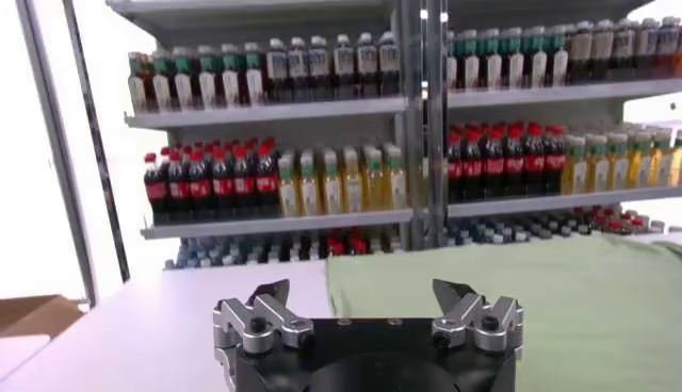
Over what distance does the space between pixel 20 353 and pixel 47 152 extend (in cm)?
170.6

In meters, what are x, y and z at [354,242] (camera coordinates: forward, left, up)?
(1.227, -0.036, -0.150)

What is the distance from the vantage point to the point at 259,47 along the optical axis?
42.47 inches

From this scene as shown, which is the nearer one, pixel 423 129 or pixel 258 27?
pixel 423 129

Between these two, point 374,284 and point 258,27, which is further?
point 258,27

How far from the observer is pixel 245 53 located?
3.510 ft

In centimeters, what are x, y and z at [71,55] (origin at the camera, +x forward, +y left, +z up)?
(155.0, 121.9, 64.1)

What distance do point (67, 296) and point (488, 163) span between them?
2188 millimetres

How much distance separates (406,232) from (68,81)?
1664 mm

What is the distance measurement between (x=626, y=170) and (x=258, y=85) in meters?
1.257

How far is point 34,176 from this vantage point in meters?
1.698

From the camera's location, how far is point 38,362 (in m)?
0.408

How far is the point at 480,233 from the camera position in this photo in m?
1.303

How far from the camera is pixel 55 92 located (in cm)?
159.1

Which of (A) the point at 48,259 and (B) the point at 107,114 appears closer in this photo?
(B) the point at 107,114

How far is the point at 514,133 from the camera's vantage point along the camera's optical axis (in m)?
1.164

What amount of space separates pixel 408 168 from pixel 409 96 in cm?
22.9

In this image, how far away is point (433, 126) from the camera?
1002mm

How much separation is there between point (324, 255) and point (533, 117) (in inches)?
41.59

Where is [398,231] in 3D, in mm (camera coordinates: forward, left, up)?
(1362, -209, -126)

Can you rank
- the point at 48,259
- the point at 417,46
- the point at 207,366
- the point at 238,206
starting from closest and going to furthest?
the point at 207,366
the point at 417,46
the point at 238,206
the point at 48,259

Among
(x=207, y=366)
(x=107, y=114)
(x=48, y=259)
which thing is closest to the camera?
(x=207, y=366)

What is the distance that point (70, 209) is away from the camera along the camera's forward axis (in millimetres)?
1722
